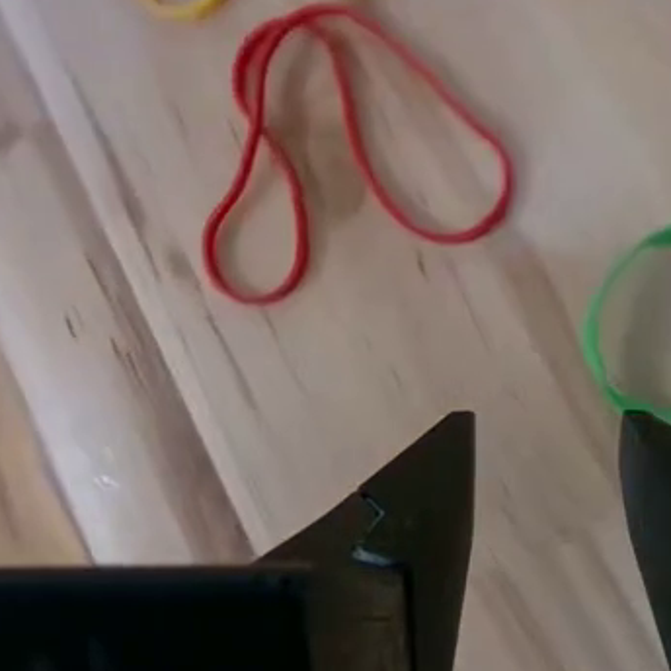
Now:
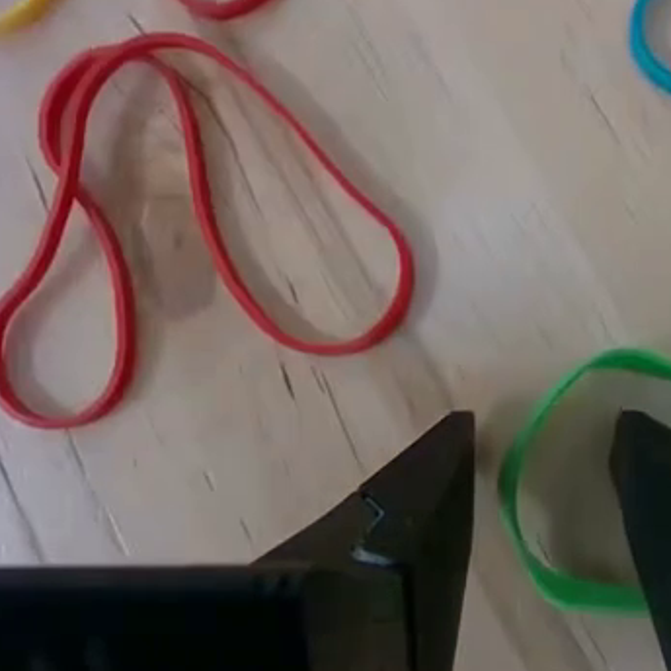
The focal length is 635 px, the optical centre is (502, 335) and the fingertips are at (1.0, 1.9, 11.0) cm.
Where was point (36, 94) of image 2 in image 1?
[229, 58]
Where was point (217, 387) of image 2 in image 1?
[371, 269]
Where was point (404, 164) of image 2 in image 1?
[505, 94]
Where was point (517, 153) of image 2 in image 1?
[592, 82]
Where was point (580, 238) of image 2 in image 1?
[642, 145]
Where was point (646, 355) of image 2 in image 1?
out of view
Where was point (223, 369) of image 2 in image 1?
[374, 256]
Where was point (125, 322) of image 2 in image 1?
[301, 225]
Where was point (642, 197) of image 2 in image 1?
out of view
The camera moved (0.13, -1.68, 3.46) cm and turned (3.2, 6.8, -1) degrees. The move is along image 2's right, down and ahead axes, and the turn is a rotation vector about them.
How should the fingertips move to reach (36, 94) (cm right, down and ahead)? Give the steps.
Same point in image 1: (229, 58)
Lens distortion: small
Without the rotation = (229, 58) rotated by (-3.2, -6.8, 1) degrees = (147, 79)
Shift in x = 147 - 36 = 111 px
Pixels from centre = 147 - 502 = -355 px
Depth = (focal length * move right - pixels from centre * move ahead) / shift = (635 * 0.13 - (-355) * 3.46) / 111 = (82.55 - (-1228.3)) / 111 = 1310.85 / 111 = 11.8 cm
Right of the camera ≈ -8.8 cm
Down from the camera ≈ -4.6 cm
Offset = (right, down, depth) - fingertips = (-8.8, -4.6, 11.8) - (1.0, 1.9, 11.0) = (-9.8, -6.5, 0.8) cm
Is that point where the fingertips would close? no
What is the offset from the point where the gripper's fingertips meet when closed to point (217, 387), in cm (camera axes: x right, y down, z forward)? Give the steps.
Same point in image 1: (371, 269)
Lens distortion: small
Without the rotation = (371, 269) rotated by (-3.2, -6.8, 1) degrees = (292, 300)
Shift in y = 300 - 387 = -87 px
Pixels from centre = 300 - 335 = -35 px
Depth = (focal length * move down - pixels from centre * move ahead) / shift = (635 * (-1.68) - (-35) * 3.46) / (-87) = (-1066.8 - (-121.1)) / (-87) = -945.7 / (-87) = 10.9 cm
Right of the camera = (x - centre x) * depth / focal length = (217 - 502) * 10.9 / 635 = -4.9 cm
Down from the camera = (y - centre y) * depth / focal length = (387 - 335) * 10.9 / 635 = 0.9 cm
Offset = (right, down, depth) - fingertips = (-4.9, 0.9, 10.9) - (1.0, 1.9, 11.0) = (-5.9, -1.0, -0.1) cm
Is that point where the fingertips would close? no
